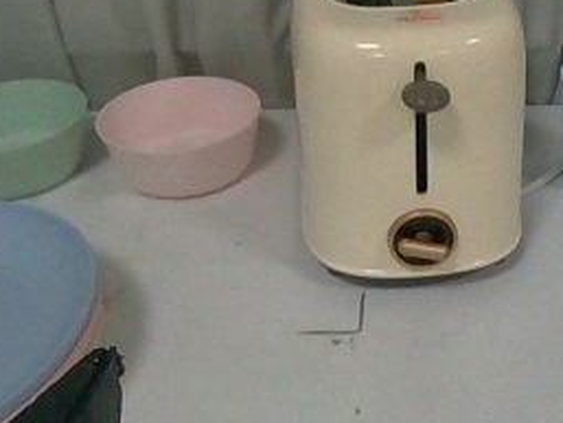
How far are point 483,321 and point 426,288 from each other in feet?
0.143

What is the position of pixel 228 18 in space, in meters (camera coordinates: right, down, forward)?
(-0.040, -0.149, 0.672)

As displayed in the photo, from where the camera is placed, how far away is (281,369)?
47.3 centimetres

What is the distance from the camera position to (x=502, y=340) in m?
0.472

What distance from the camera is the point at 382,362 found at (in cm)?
46.7

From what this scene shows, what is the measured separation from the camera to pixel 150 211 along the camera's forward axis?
62.2 cm

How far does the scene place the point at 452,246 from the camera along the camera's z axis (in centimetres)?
48.6

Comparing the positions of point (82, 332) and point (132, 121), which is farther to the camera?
point (132, 121)

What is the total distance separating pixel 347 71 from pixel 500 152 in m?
0.097

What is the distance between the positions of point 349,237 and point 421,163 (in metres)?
0.064

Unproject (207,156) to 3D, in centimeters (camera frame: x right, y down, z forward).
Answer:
(-5.0, -3.9, 61.5)

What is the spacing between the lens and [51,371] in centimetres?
42.8

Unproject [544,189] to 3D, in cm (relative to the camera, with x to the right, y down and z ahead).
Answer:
(18.5, -1.5, 59.9)

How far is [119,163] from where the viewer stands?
629mm

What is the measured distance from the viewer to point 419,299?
51.0 centimetres

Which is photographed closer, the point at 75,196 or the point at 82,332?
the point at 82,332

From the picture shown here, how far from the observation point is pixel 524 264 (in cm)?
52.8

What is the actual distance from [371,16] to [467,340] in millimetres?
184

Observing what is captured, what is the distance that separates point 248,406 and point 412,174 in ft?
0.486

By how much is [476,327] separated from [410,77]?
14.5cm
